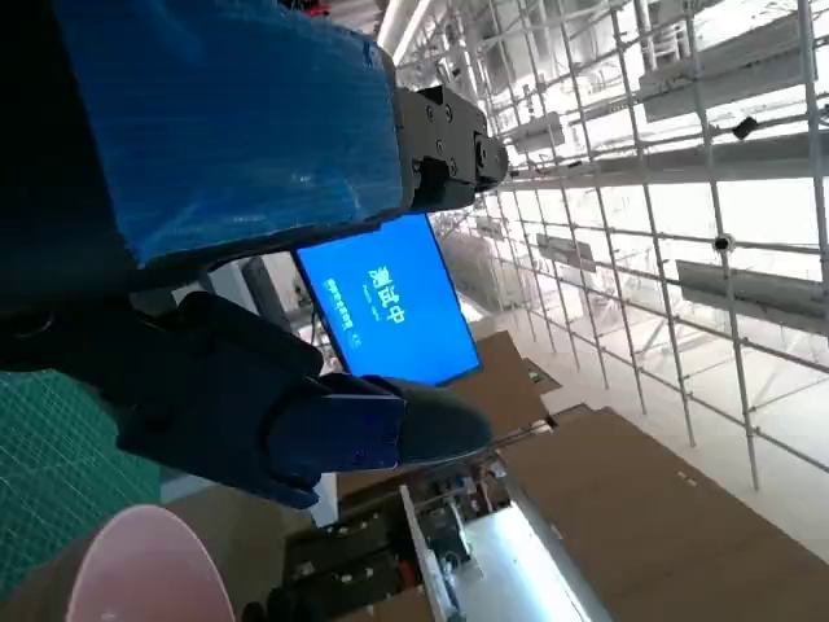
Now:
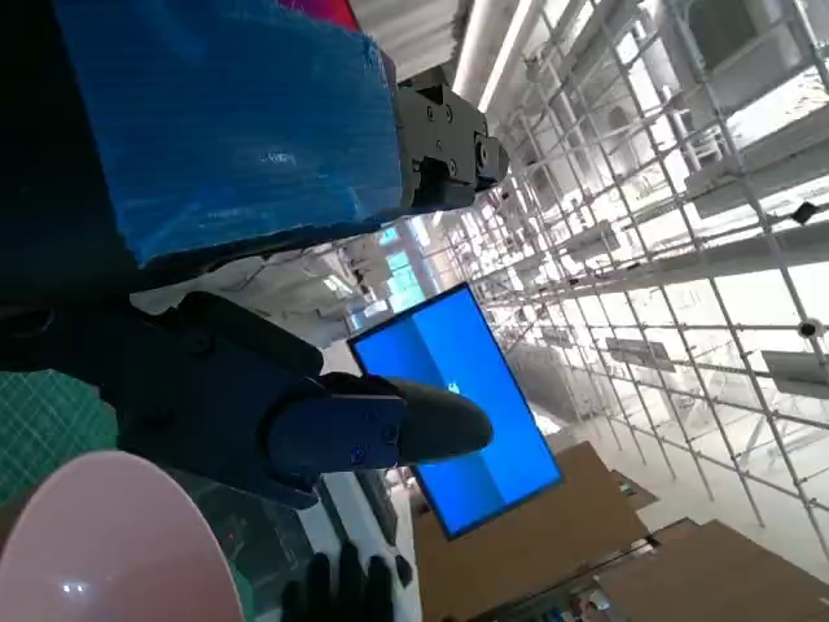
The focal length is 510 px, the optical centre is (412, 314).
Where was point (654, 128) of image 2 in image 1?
[620, 15]
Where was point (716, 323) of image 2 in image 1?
[642, 229]
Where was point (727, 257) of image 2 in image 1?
[664, 165]
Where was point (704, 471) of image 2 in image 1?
[604, 363]
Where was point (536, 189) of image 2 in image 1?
[490, 69]
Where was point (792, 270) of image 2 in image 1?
[720, 185]
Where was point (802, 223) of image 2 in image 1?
[741, 138]
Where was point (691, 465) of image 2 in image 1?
[594, 358]
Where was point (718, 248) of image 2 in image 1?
[657, 154]
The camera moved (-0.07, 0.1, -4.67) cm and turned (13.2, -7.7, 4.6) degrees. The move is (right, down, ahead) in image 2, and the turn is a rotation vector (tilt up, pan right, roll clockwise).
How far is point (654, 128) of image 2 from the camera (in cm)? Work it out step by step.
In image 1: (620, 15)
Lens distortion: small
With the camera's turn undone = (620, 15) rotated by (-13.2, 7.7, -4.6) degrees = (658, 127)
Disparity in x = 658 - 654 = 4 px, too small to triangulate
Estimated depth ≈ 329.6 cm
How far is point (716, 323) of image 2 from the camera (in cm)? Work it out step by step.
In image 1: (642, 229)
Lens distortion: small
With the camera's turn undone = (642, 229) rotated by (-13.2, 7.7, -4.6) degrees = (722, 323)
Disparity in x = 722 - 716 = 6 px, too small to triangulate
Estimated depth ≈ 353.1 cm
